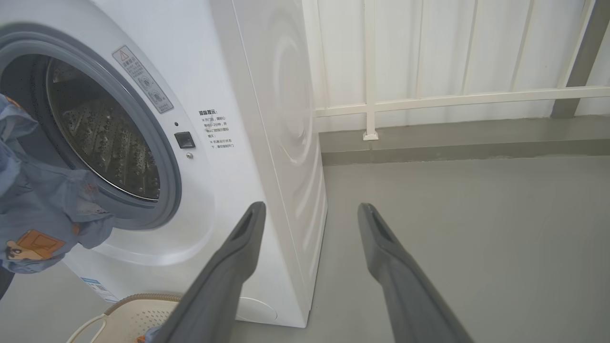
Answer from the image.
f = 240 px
Looking at this photo, what's the depth of pixel (423, 104)?
a. 194 inches b. 42 inches c. 70 inches d. 116 inches
Answer: b.
Which of these two is further from the camera: pixel (419, 158), pixel (516, 221)?
a. pixel (516, 221) b. pixel (419, 158)
Answer: b.
Could you estimate how far pixel (117, 273) is from the camera?
a. 32 inches b. 13 inches c. 49 inches d. 21 inches
Answer: d.
How far away does pixel (542, 237) sit from the point where this was shot?
a. 14 inches b. 24 inches
Answer: b.
Which object, pixel (326, 163) or pixel (555, 226), has more distance to the camera?
a. pixel (555, 226) b. pixel (326, 163)
Answer: b.
I need the actual distance from pixel (542, 237) to pixel (419, 158), not the on-screen one.
a. 21 inches b. 61 inches c. 36 inches
Answer: a.
